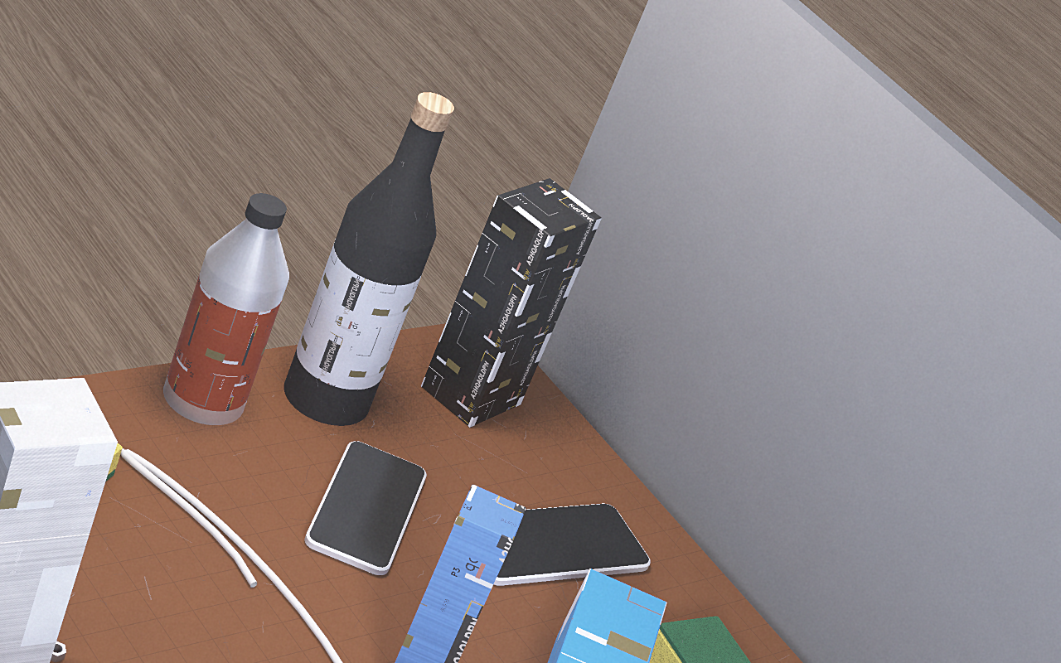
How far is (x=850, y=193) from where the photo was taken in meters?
1.743

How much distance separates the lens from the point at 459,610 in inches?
60.09

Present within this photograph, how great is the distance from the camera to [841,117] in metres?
1.740

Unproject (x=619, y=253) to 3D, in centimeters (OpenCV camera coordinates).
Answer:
(8.0, -7.1, 196.0)

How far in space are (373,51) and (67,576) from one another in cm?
238.8

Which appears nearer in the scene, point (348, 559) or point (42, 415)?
point (42, 415)

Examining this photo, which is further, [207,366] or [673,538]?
[673,538]

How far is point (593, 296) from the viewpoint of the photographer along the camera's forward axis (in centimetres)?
199.3

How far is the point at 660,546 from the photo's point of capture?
6.057 ft

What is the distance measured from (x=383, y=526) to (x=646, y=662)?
255mm

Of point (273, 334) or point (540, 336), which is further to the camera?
point (273, 334)

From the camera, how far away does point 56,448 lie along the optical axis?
4.477 feet

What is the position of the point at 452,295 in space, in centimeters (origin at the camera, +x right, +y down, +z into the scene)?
(-11.6, -5.3, 321.9)

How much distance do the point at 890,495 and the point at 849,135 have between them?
0.954 ft

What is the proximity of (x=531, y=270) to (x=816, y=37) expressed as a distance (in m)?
0.299

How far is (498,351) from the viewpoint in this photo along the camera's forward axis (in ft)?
6.050

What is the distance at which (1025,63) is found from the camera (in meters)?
4.732

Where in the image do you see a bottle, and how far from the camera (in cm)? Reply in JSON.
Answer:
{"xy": [370, 278], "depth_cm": 174.1}
